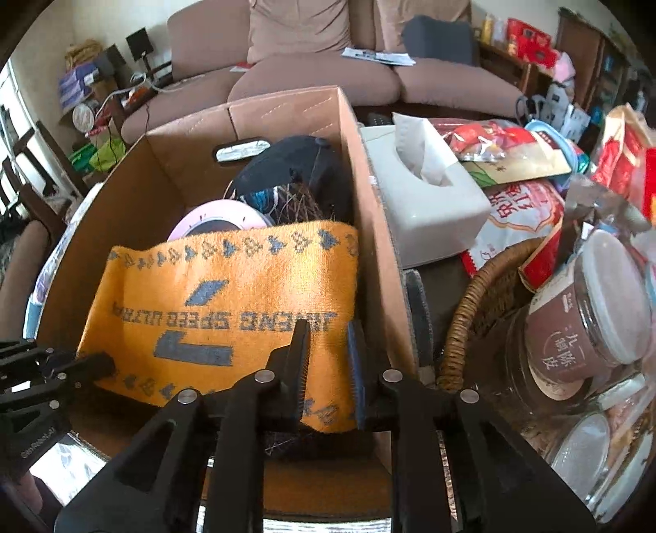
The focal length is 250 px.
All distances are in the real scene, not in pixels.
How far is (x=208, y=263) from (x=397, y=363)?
0.441 ft

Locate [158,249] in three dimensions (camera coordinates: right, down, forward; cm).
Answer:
(-13.8, -1.2, 17.4)

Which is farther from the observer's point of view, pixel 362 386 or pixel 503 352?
pixel 503 352

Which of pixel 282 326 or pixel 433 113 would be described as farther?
pixel 433 113

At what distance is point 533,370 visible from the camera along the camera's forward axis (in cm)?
11.3

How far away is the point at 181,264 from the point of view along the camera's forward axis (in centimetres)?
16.5

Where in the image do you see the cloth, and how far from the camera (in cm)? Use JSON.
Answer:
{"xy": [230, 303], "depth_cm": 15.2}

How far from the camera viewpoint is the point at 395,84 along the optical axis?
718 mm

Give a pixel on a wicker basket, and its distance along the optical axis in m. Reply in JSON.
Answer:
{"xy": [471, 303], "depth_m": 0.186}

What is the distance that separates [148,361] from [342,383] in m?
0.143

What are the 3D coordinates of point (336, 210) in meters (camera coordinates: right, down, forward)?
(0.008, -0.047, 0.222)

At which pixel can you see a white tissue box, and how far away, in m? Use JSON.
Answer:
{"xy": [426, 197], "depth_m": 0.222}

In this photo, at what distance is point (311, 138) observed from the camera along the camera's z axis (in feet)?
0.792

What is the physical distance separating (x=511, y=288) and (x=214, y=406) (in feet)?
0.987

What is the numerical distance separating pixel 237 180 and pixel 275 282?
5.48 inches

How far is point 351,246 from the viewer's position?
0.152 m

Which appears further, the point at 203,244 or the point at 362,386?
the point at 203,244

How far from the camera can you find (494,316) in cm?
23.1

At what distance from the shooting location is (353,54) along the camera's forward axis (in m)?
0.796

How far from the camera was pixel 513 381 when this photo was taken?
0.131m
